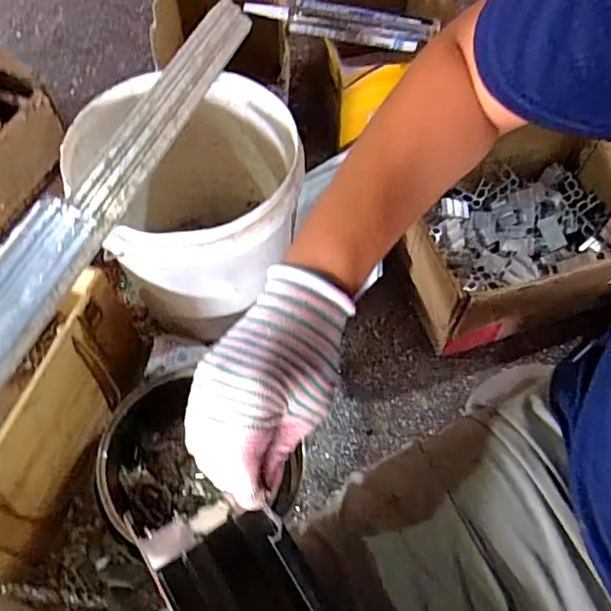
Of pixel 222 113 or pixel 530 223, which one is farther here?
pixel 530 223

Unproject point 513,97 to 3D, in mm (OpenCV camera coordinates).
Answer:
(141, -141, 368)

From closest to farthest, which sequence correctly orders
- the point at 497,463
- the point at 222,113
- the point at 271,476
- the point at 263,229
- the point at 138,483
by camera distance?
the point at 271,476 < the point at 497,463 < the point at 263,229 < the point at 138,483 < the point at 222,113

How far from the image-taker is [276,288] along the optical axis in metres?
0.368

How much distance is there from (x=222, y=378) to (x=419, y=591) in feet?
0.660

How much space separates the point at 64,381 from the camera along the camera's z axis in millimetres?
694

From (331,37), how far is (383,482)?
2.482 feet

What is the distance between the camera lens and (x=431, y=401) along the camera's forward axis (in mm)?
851

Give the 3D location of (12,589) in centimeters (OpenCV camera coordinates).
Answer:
(-38.6, 37.4, 71.6)

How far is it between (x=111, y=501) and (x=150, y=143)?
442mm

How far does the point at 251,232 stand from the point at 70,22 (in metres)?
1.165

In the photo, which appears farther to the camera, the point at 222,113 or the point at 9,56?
the point at 9,56

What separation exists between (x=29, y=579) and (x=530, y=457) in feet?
2.222

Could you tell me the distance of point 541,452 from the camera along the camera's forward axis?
0.392m

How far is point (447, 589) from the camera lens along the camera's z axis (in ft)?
1.208

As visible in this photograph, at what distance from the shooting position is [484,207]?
3.045ft

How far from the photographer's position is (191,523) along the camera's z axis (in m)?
0.362

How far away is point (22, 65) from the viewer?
134.2 cm

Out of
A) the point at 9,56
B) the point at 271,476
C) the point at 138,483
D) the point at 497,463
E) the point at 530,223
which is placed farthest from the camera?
the point at 9,56

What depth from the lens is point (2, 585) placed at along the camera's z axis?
71.1cm

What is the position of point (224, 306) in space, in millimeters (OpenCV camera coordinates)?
(-117, 2, 787)

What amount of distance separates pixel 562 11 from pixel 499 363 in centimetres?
66.0

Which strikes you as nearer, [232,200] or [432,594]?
[432,594]
